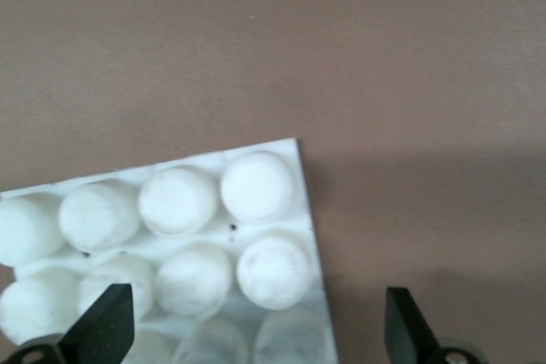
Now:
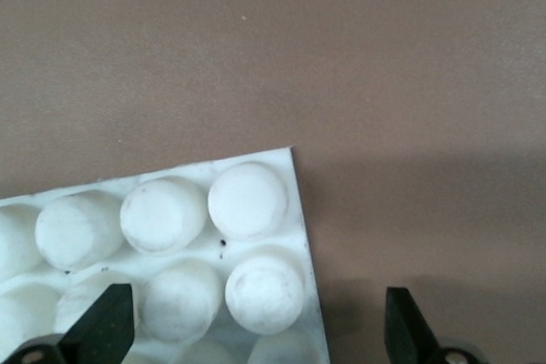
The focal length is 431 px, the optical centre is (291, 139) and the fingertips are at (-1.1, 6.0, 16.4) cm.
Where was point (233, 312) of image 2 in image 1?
[245, 289]
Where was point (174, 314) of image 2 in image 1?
[190, 292]
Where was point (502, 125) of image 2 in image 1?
[491, 117]
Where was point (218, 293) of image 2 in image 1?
[230, 272]
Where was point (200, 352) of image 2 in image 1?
[213, 327]
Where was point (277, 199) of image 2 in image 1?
[285, 185]
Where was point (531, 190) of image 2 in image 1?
[518, 176]
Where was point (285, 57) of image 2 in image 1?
[290, 53]
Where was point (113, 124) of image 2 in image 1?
[129, 117]
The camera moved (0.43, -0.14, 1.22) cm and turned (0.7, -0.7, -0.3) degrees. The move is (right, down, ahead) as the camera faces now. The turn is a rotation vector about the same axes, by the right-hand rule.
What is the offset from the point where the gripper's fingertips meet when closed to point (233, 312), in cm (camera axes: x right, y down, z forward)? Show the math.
Same point in image 1: (245, 289)
Lens distortion: small
Corrected for the turn = (245, 289) rotated by (-0.7, 0.7, 0.3) degrees = (249, 295)
Disparity in y = 295 − 312 = -17 px
Pixels from centre = 295 − 139 = 156 px
Depth = (focal length × move down − pixels from centre × move ahead) ÷ disparity = (431 × (-0.14) − 156 × 1.22) ÷ (-17) = (-60.34 − 190.32) ÷ (-17) = -250.66 ÷ (-17) = 14.7 cm
Right of the camera = (x − centre x) × depth ÷ focal length = (233 − 291) × 14.7 ÷ 431 = -2.0 cm
Down from the camera = (y − centre y) × depth ÷ focal length = (312 − 139) × 14.7 ÷ 431 = 5.9 cm
Offset = (right, down, depth) − fingertips = (-2.0, 5.9, 14.7) − (-1.1, 6.0, 16.4) = (-0.9, -0.1, -1.7) cm
Between the fingers? yes
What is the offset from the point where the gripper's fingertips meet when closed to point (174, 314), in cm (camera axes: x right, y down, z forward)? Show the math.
Same point in image 1: (190, 292)
Lens distortion: small
Corrected for the turn = (190, 292) rotated by (-0.7, 0.7, 0.3) degrees = (194, 297)
Disparity in x = 194 − 174 = 20 px
Pixels from centre = 194 − 291 = -97 px
Depth = (focal length × move right − pixels from centre × move ahead) ÷ disparity = (431 × 0.43 − (-97) × 1.22) ÷ 20 = (185.33 − (-118.34)) ÷ 20 = 303.67 ÷ 20 = 15.2 cm
Right of the camera = (x − centre x) × depth ÷ focal length = (174 − 291) × 15.2 ÷ 431 = -4.1 cm
Down from the camera = (y − centre y) × depth ÷ focal length = (314 − 139) × 15.2 ÷ 431 = 6.2 cm
Offset = (right, down, depth) − fingertips = (-4.1, 6.2, 15.2) − (-1.1, 6.0, 16.4) = (-3.0, 0.2, -1.2) cm
Between the fingers? maybe
